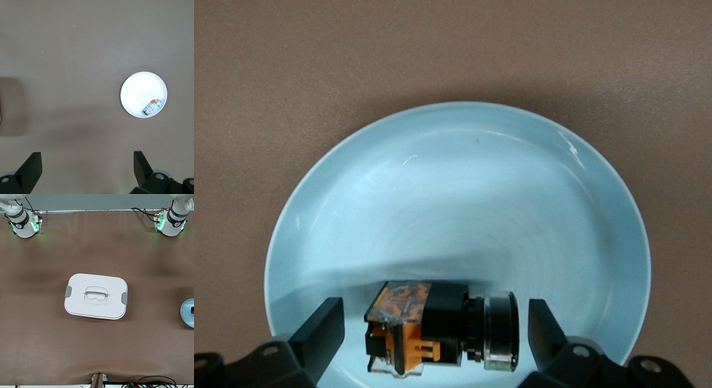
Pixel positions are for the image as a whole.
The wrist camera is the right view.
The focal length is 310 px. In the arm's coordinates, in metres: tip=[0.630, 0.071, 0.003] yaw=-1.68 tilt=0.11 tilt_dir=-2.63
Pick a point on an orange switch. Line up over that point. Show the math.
Orange switch: at (437, 327)
Going straight down, the gripper lands at: (435, 315)
Offset right in the image ≈ 0.001 m
Offset up in the image ≈ 0.012 m (as if seen from straight overhead; perspective puts the point's pixel below the landing spot)
Image right, in the arm's axes = (cos(yaw), sin(yaw)) = (cos(-1.68), sin(-1.68)) = (-0.109, -0.994)
Image up, in the arm's axes = (-sin(yaw), cos(yaw)) = (0.994, -0.109)
Move = offset right * image right + offset up * image up = 0.001 * (-0.109, -0.994) + 0.012 * (0.994, -0.109) = (0.012, -0.002) m
Goal = tip + move = (0.630, 0.071) + (0.012, -0.002) = (0.642, 0.069) m
Distance to move = sqrt(0.012^2 + (-0.002)^2) = 0.012 m
Lined up already (within 0.02 m)? 0.012 < 0.02, so yes
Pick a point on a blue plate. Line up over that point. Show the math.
Blue plate: at (461, 186)
Going straight down, the gripper lands at: (435, 315)
Offset right in the image ≈ 0.014 m
Offset up in the image ≈ 0.068 m
Image right, in the arm's axes = (cos(yaw), sin(yaw)) = (cos(-1.68), sin(-1.68)) = (-0.109, -0.994)
Image up, in the arm's axes = (-sin(yaw), cos(yaw)) = (0.994, -0.109)
Move = offset right * image right + offset up * image up = 0.014 * (-0.109, -0.994) + 0.068 * (0.994, -0.109) = (0.066, -0.021) m
Goal = tip + move = (0.630, 0.071) + (0.066, -0.021) = (0.696, 0.050) m
Distance to move = sqrt(0.066^2 + (-0.021)^2) = 0.069 m
Lined up already (within 0.02 m)? 0.069 >= 0.02, so no
